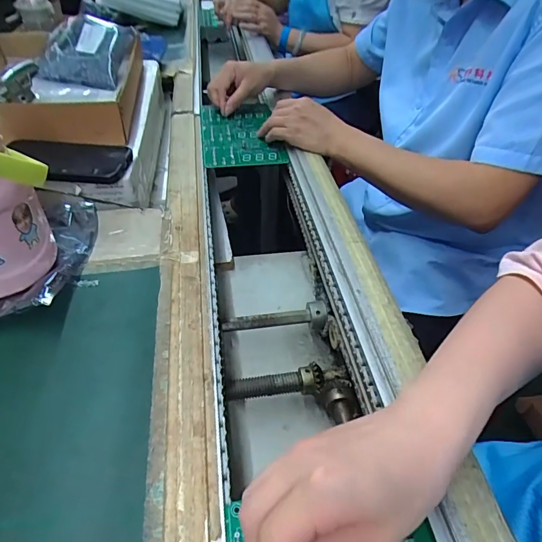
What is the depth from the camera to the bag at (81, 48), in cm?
70.9
